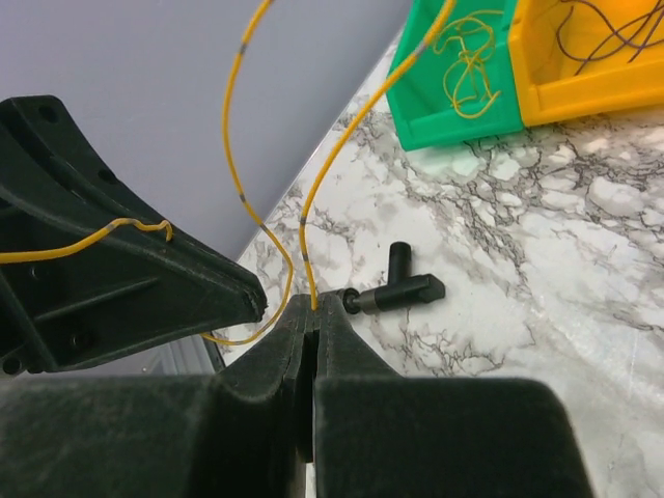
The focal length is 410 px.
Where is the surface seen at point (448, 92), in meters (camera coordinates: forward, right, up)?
(0.428, 0.120, 0.167)

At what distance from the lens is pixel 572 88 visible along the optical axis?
291 millimetres

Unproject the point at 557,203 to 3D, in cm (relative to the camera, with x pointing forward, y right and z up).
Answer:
(30.8, 17.0, 3.6)

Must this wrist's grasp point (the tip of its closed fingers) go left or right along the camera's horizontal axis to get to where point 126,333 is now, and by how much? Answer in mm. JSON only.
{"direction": "left", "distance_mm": 75}

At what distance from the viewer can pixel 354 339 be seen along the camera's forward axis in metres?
0.098

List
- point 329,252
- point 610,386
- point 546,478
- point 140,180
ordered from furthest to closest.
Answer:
point 140,180 > point 329,252 > point 610,386 > point 546,478

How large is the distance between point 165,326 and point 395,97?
0.320 metres

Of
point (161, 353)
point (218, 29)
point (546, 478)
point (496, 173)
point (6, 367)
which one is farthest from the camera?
point (161, 353)

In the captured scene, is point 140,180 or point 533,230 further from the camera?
point 140,180

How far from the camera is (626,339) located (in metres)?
0.244

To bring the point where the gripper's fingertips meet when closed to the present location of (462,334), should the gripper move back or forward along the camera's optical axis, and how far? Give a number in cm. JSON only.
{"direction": "forward", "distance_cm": 16.8}

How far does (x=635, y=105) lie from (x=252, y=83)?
45.0 centimetres

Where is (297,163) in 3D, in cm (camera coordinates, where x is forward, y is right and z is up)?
(64.1, -5.9, 13.8)

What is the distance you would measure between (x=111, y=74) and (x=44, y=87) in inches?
2.88

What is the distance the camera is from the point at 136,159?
0.536 m

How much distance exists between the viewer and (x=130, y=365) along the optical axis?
0.671m

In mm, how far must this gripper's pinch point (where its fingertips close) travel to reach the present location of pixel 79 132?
122

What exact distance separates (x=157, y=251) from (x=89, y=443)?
0.120 metres

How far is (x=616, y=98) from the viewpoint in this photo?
0.902 feet

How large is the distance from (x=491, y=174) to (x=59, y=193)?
326mm

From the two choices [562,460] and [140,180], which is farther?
[140,180]

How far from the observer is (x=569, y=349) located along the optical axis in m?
0.262

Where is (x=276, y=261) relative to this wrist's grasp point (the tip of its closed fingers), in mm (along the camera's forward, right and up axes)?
(387, -70, 6)

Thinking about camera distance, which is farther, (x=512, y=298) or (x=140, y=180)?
(x=140, y=180)

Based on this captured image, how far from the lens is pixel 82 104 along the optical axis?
48.3 cm

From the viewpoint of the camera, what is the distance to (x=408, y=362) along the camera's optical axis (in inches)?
13.36

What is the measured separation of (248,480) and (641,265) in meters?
0.291
